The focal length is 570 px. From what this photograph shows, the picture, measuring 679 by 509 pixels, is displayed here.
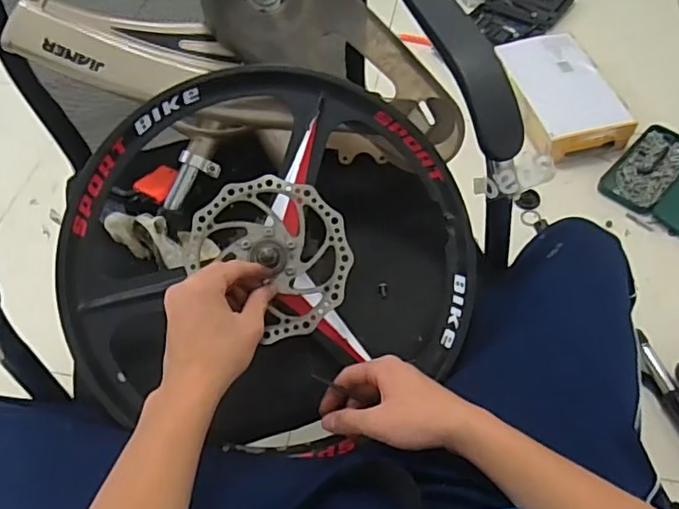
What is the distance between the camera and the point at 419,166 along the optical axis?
1.999ft

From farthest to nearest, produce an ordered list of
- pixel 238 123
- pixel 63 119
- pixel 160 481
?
pixel 63 119, pixel 238 123, pixel 160 481

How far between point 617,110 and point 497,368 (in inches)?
38.03

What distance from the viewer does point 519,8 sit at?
159.4 cm

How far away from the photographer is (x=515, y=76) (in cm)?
141.0

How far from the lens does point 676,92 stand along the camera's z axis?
137.2cm

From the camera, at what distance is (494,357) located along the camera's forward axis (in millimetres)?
569

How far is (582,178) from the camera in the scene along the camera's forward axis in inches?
50.73

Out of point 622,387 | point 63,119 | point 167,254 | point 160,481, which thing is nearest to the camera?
point 160,481

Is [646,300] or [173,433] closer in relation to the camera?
[173,433]

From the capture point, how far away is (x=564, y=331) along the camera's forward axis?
1.872 feet

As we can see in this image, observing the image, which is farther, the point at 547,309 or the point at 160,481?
the point at 547,309

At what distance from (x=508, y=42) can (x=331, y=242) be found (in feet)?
3.836

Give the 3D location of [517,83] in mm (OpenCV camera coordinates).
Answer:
(434, -418, 1404)

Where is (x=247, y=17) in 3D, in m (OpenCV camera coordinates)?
(-0.100, -0.259, 0.627)

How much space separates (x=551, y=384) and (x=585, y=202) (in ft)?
2.746

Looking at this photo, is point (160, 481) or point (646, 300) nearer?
point (160, 481)

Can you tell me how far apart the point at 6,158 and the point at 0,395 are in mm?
952

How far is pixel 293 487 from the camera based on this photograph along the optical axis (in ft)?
1.580

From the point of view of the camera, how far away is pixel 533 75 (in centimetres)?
140.1

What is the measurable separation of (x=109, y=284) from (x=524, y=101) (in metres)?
1.099

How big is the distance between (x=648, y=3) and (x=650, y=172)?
0.705 m

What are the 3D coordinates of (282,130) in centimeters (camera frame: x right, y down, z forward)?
(-6.6, -14.3, 66.2)
